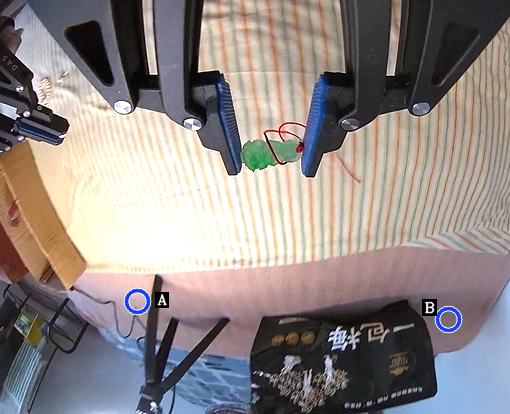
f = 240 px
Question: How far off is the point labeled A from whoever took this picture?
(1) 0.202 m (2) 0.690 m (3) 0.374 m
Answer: 3

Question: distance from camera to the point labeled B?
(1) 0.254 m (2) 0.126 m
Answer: 1

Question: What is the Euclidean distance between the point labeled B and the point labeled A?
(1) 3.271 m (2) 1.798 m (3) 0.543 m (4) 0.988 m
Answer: 3

